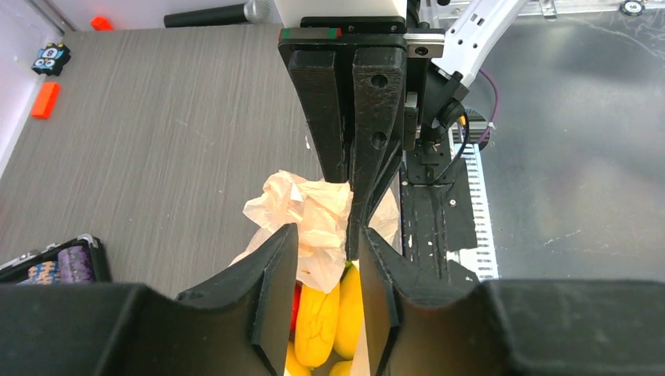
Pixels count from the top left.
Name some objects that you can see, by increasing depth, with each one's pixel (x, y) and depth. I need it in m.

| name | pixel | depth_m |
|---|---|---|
| yellow fruit | [317, 319] | 0.393 |
| black tray | [15, 271] | 0.490 |
| orange block | [43, 106] | 0.642 |
| small black toy | [51, 59] | 0.677 |
| black microphone | [203, 14] | 0.704 |
| orange block | [99, 23] | 0.733 |

